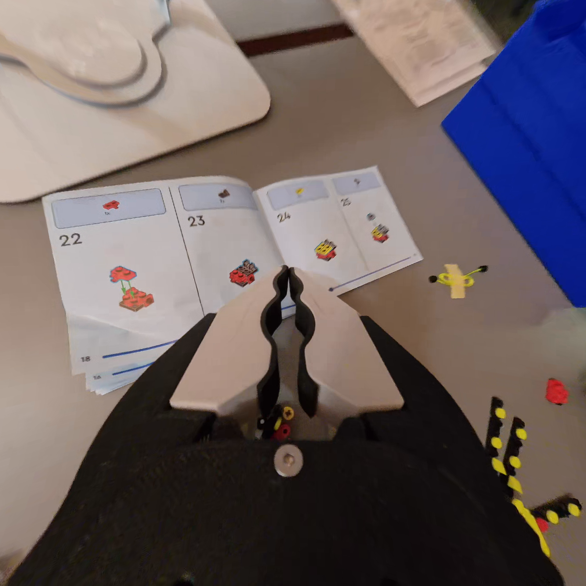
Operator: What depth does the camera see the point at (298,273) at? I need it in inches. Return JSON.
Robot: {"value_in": 4.9}
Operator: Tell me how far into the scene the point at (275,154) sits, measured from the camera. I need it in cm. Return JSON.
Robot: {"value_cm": 21.4}
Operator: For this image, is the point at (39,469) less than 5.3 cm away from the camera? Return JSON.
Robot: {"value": false}
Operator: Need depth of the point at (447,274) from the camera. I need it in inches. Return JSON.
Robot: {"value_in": 9.3}
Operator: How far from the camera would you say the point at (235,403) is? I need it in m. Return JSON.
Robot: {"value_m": 0.065}
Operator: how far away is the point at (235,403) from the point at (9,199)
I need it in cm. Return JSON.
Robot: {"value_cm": 19.4}
